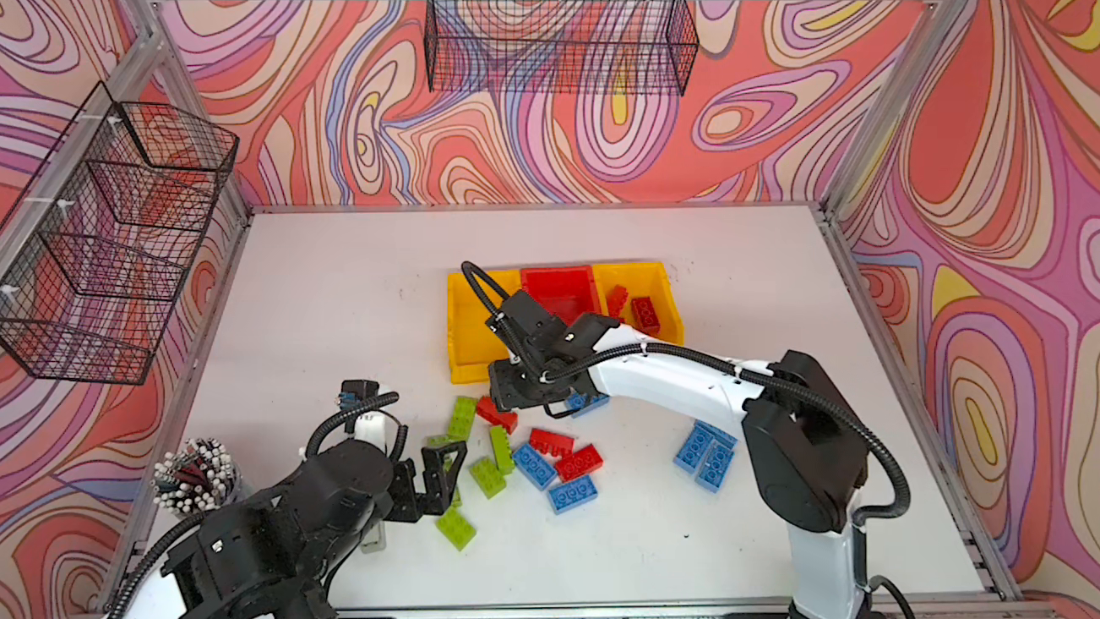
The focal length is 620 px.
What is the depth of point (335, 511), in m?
0.506
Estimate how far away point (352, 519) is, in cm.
51.5
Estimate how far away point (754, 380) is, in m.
0.532
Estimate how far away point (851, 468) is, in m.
0.517
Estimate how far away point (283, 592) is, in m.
0.493
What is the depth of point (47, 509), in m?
0.749
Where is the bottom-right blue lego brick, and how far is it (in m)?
(713, 470), 0.883 m
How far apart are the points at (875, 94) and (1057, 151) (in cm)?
37.8
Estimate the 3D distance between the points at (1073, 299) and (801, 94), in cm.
53.1
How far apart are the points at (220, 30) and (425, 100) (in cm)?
34.3
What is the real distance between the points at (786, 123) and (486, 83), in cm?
56.0
